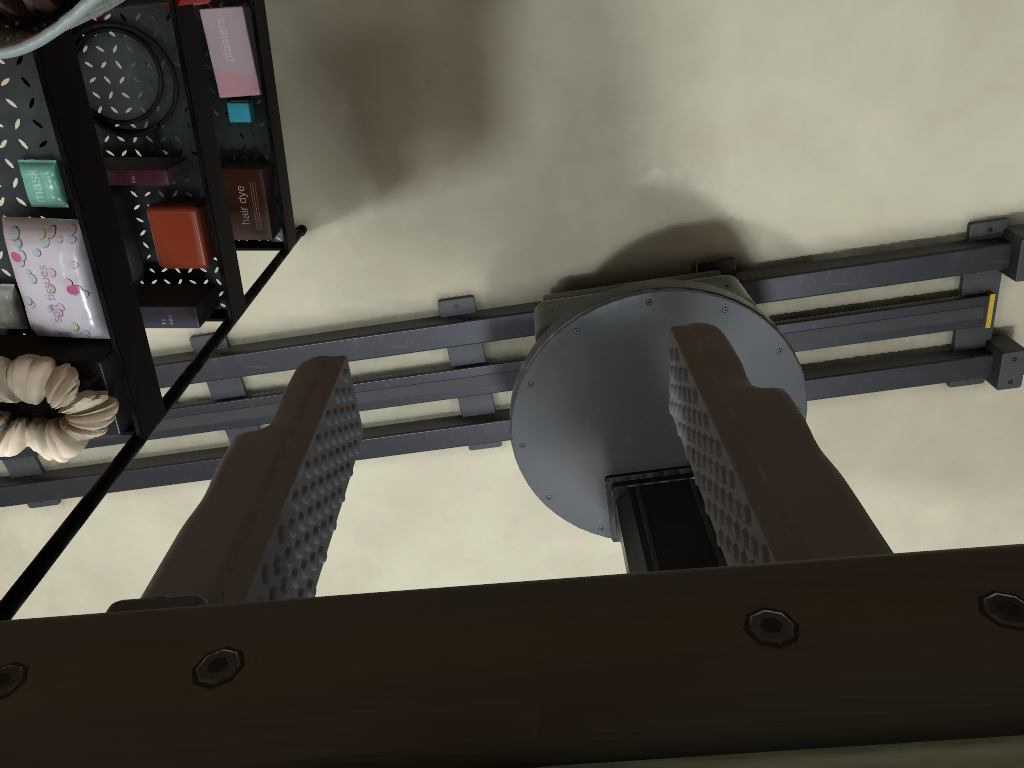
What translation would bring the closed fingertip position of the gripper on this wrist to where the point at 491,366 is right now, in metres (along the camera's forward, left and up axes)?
(1.109, 0.034, 0.028)

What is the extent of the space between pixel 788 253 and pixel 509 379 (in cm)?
48.7

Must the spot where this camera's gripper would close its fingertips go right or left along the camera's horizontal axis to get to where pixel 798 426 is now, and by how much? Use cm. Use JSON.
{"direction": "right", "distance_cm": 4.5}

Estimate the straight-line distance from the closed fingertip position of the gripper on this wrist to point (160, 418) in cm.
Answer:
61.7

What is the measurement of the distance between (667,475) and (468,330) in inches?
15.12

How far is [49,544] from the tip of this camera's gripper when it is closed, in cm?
50.3

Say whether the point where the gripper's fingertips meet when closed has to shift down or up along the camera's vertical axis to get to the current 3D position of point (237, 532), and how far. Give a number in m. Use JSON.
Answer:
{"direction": "down", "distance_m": 0.022}

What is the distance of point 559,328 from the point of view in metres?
1.014

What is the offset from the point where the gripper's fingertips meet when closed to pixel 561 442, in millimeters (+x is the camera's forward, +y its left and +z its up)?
(927, -70, -84)

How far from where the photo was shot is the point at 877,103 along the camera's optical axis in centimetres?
110.1

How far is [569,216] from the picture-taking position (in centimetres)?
117.9

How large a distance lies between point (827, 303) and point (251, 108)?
92.1 cm

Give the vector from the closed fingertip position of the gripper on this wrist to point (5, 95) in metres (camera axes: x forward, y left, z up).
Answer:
(0.402, 0.373, 0.212)

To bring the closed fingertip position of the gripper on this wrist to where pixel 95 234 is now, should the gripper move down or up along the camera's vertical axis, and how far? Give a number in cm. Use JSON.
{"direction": "up", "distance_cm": 11.3}

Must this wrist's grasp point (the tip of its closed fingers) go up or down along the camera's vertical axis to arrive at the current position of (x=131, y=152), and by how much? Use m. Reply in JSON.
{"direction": "up", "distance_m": 0.248}

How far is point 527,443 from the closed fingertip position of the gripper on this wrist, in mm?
932

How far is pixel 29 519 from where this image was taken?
4.778 feet

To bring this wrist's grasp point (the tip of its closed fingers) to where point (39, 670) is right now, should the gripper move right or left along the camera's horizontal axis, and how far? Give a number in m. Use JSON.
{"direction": "left", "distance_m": 0.044}

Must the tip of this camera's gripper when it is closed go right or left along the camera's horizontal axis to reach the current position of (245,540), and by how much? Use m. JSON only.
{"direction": "left", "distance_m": 0.037}

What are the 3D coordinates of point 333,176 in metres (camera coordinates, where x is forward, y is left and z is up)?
(1.148, 0.267, 0.310)
